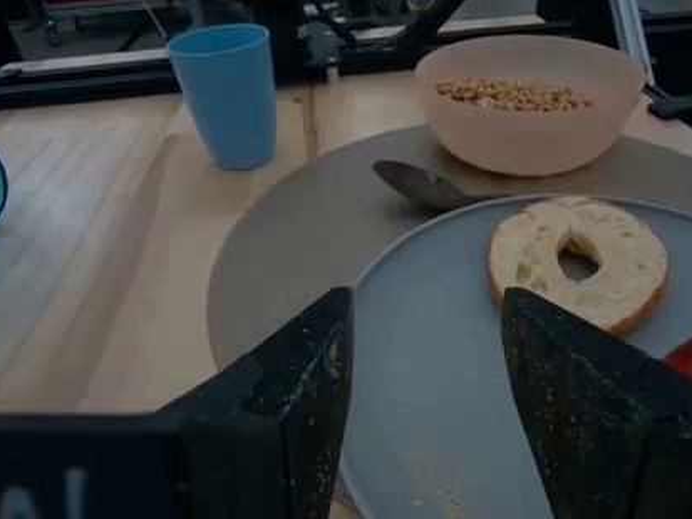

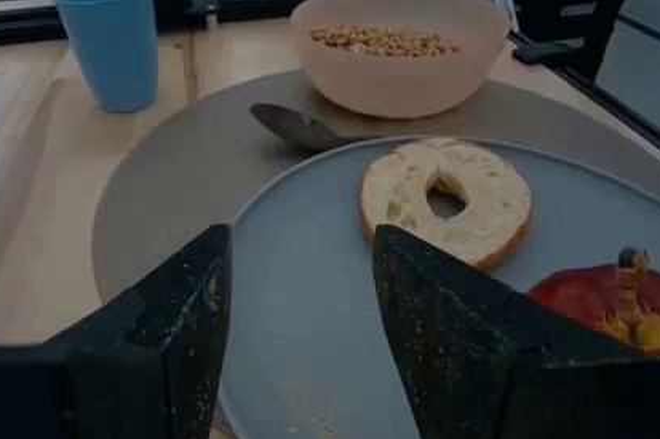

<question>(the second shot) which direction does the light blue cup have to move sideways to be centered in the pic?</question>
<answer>right</answer>
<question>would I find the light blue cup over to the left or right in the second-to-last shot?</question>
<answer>left</answer>
